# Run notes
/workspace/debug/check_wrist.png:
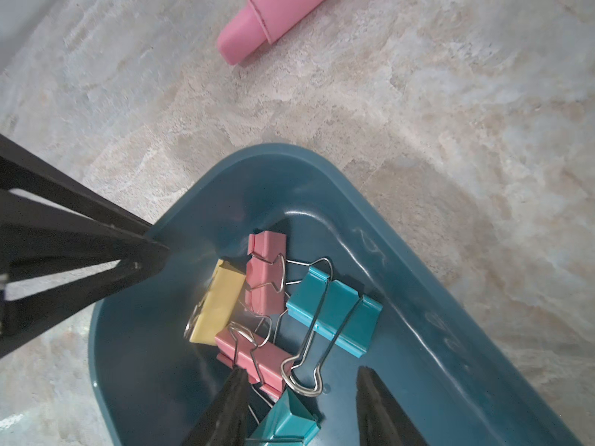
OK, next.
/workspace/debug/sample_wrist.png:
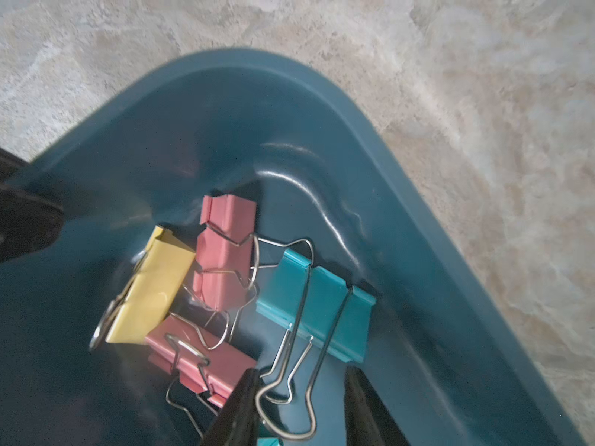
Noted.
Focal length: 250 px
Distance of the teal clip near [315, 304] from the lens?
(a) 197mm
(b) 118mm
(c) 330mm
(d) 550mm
(b) 118mm
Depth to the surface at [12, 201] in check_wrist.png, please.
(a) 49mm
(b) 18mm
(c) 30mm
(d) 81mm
(d) 81mm
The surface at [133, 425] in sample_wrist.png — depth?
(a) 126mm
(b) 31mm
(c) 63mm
(a) 126mm
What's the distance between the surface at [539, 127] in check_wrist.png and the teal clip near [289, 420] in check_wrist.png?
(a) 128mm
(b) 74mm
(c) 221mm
(c) 221mm
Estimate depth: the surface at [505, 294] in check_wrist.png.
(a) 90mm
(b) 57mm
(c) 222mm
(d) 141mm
(d) 141mm
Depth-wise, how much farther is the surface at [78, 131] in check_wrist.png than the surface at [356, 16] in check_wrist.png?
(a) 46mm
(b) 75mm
(b) 75mm
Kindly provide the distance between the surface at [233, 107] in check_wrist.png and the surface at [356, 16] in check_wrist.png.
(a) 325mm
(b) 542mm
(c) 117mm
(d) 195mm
(c) 117mm
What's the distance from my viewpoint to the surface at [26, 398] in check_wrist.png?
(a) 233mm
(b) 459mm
(a) 233mm
